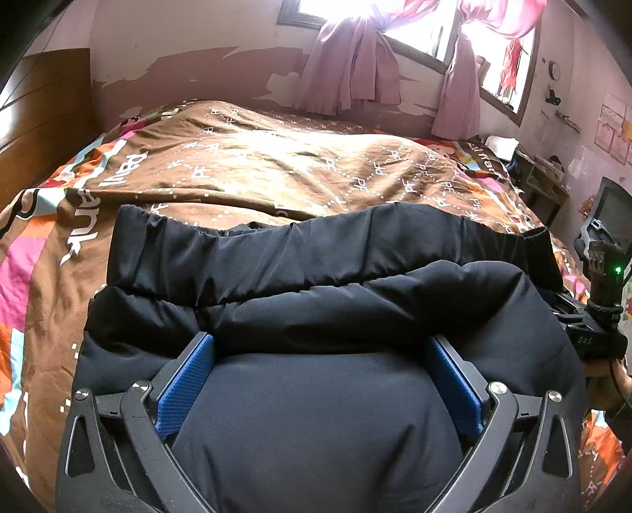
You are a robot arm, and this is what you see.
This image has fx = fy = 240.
Which is nearer in depth, the point at 238,401 or the point at 265,99? Answer in a sentence.
=> Between the point at 238,401 and the point at 265,99, the lens is nearest to the point at 238,401.
Where in the image do you see the bedspread, and how far from the camera (in inches)?
=> 277,174, 13 in
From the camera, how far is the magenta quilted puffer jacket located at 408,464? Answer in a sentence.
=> The camera can't see the magenta quilted puffer jacket from here.
How far from the camera would you say the jacket located at 324,414 is? Answer in a sentence.
=> Seen from the camera, the jacket located at 324,414 lies at a depth of 3 in.
Report the depth value at the point at 382,68. Answer in a sentence.
=> The distance from the camera to the point at 382,68 comes out to 31 in.
